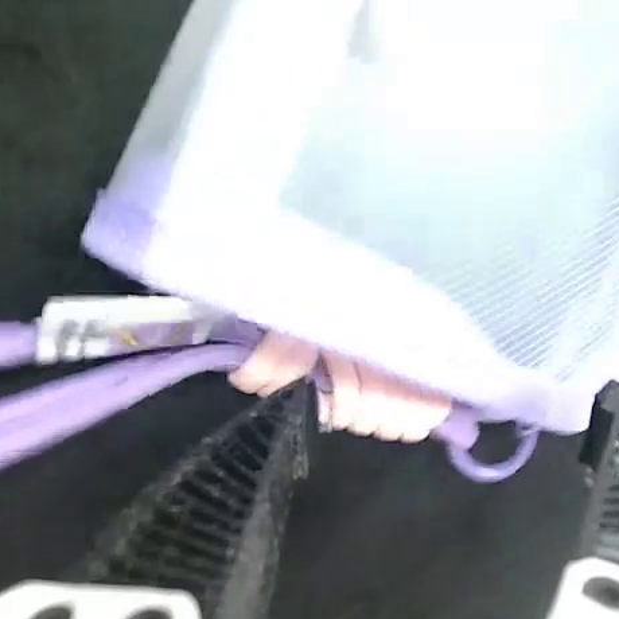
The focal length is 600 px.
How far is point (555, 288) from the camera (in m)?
0.188
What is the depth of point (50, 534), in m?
0.155
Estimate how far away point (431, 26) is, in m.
0.159
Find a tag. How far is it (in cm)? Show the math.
Location: (78, 329)
Edge pixels: (127, 296), (132, 351)
Span in pixels = √((132 - 127)² + (351 - 296)²) = 55 px
True span ≈ 1.3 cm
Distance = focal length × true span / span in pixels = 600 × 1.3 / 55 = 14.2 cm
